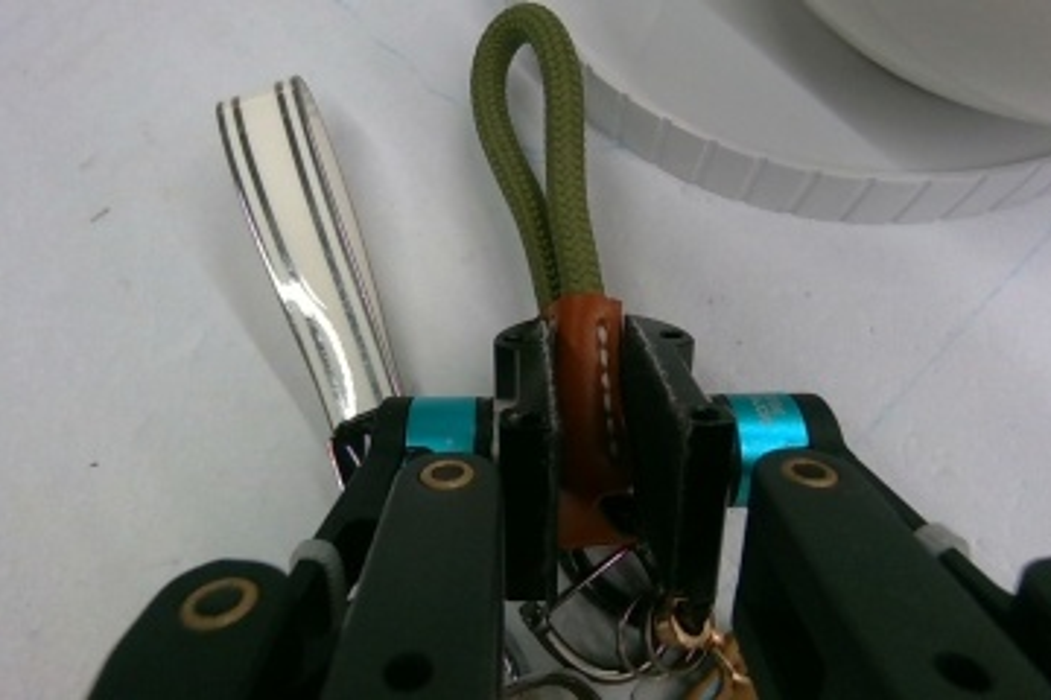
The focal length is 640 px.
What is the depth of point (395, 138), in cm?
14.3
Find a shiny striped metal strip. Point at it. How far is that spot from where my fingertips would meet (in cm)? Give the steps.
Where the fingertips would meet: at (572, 386), depth ≈ 11.2 cm
Shiny striped metal strip: at (299, 246), depth ≈ 11.9 cm
Forward = object depth − fingertip depth = 11.9 − 11.2 = 0.7 cm
Right of the fingertips ≈ -5.1 cm
Down from the fingertips ≈ -2.6 cm
Straight-line distance = √(forward² + right² + down²) = √(0.7² + (-5.1)² + (-2.6)²) = 5.8 cm
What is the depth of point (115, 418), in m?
0.128
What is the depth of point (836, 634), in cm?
5.3
